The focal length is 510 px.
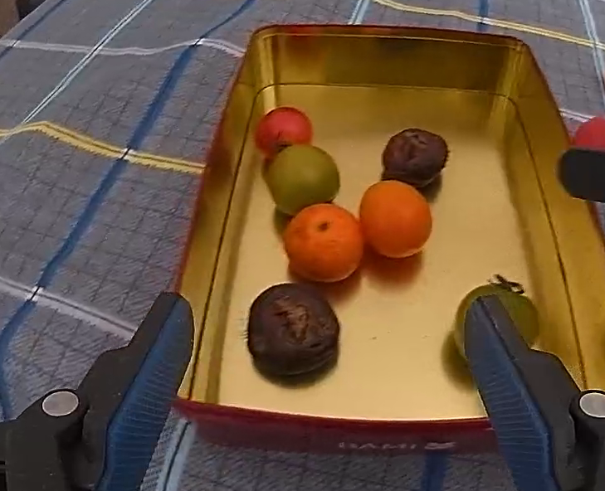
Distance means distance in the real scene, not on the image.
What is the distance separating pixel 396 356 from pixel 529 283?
0.078 m

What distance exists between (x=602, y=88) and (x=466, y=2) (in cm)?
14.8

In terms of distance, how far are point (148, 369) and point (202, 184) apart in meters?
0.136

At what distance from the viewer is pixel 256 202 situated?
0.894ft

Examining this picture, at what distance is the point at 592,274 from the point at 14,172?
0.328m

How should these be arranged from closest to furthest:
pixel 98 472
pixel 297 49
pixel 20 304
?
pixel 98 472 < pixel 20 304 < pixel 297 49

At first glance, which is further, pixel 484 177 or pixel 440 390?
pixel 484 177

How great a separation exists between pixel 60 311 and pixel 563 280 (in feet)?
0.819

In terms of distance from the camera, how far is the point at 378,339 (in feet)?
0.742

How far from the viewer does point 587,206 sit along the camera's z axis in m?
0.206

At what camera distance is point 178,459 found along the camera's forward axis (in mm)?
198

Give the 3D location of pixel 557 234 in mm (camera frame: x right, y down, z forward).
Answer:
(133, -2, 244)

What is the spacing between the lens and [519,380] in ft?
0.279

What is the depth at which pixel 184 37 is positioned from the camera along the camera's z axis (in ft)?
1.228

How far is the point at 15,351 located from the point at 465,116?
0.292 meters

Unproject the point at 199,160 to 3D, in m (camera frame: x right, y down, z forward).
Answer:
(-0.061, -0.049, 0.296)

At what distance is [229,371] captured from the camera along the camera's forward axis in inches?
8.68

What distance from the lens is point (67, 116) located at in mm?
307

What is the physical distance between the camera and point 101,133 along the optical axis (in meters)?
0.308

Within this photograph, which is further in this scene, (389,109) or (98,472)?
(389,109)

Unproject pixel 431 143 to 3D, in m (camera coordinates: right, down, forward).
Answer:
(0.070, -0.054, 0.265)

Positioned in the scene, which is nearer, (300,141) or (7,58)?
(300,141)

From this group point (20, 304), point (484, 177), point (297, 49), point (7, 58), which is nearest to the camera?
point (20, 304)
